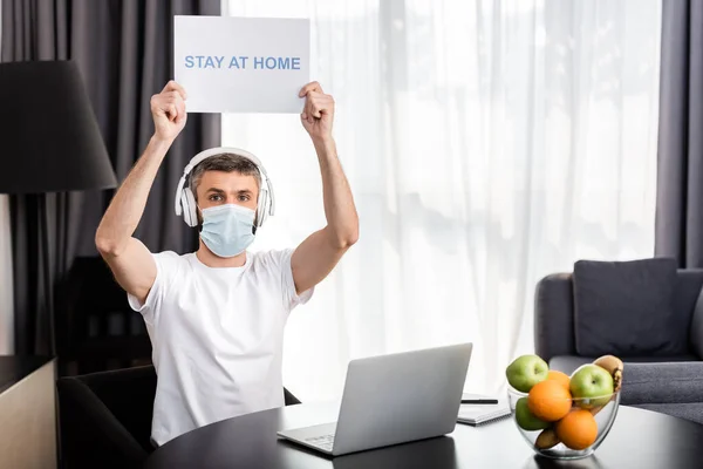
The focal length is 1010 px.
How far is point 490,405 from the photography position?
2115 millimetres

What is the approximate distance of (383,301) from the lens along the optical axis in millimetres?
4504

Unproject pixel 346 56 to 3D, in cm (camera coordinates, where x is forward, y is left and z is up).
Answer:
(442, 2, 78)

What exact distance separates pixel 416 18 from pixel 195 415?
264cm

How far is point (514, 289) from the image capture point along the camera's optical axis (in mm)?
4535

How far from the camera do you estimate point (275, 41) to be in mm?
2119

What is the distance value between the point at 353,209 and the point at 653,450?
91cm

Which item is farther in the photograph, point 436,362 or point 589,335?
point 589,335

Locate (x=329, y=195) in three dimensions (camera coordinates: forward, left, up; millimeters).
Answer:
(2314, 50, 90)

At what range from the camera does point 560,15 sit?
444 cm

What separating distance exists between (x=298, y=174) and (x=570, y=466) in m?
2.93

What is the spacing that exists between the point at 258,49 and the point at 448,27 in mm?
2453

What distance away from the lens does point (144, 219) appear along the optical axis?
426cm

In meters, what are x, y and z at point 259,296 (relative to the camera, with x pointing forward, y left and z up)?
(2.36, 0.22, -0.14)

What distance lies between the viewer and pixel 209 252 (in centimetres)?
241

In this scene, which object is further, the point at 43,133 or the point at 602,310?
the point at 602,310

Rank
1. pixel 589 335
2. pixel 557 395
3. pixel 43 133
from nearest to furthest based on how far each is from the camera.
pixel 557 395 → pixel 43 133 → pixel 589 335

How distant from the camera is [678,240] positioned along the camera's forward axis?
14.6 ft

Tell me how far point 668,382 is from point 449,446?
1479 mm

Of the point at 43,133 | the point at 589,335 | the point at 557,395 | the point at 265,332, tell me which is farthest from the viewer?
the point at 589,335

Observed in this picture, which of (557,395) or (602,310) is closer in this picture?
(557,395)

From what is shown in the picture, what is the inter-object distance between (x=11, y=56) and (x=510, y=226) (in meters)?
2.25

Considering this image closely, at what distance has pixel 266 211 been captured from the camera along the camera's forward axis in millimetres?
2488
